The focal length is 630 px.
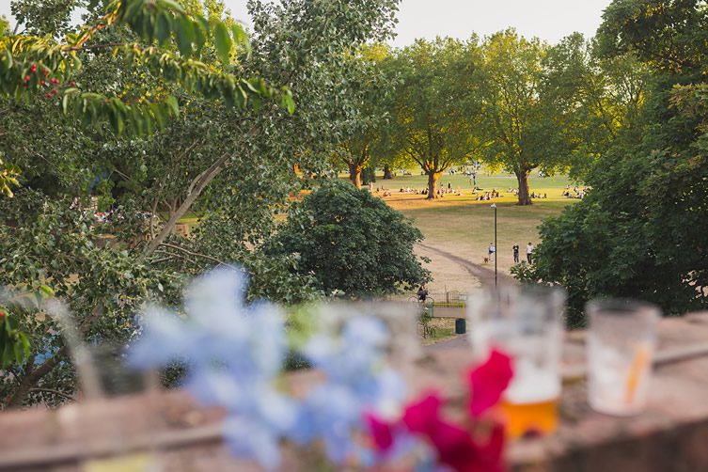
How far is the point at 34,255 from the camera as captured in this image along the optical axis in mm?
7539

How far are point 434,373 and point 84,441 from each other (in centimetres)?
86

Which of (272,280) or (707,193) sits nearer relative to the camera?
(272,280)

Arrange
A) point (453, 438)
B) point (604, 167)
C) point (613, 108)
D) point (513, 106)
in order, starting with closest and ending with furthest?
point (453, 438) → point (604, 167) → point (613, 108) → point (513, 106)

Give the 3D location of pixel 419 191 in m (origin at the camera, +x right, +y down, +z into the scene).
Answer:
(7.75, -5.26, 74.50)

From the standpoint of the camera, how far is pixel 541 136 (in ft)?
151

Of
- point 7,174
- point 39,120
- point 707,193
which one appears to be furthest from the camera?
point 707,193

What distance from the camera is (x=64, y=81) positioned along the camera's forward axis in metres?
6.70

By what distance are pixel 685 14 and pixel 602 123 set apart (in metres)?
21.9

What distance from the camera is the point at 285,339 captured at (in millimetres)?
1146

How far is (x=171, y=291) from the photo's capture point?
7895 mm

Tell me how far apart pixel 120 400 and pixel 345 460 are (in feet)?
1.41

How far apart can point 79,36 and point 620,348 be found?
5540 mm

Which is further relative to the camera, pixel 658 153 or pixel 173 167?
pixel 658 153

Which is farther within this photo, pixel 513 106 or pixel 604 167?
pixel 513 106

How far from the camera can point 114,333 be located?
8.50 meters

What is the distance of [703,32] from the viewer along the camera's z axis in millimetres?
16094

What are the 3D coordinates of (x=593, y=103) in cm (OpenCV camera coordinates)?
(1527, -841, 4028)

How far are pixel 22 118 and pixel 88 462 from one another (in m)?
9.14

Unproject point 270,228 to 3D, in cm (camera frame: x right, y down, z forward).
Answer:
(-145, -12, 1094)

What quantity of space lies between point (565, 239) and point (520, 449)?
15.7 metres

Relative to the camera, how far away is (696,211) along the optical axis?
14320 millimetres

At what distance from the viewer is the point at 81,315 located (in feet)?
27.9
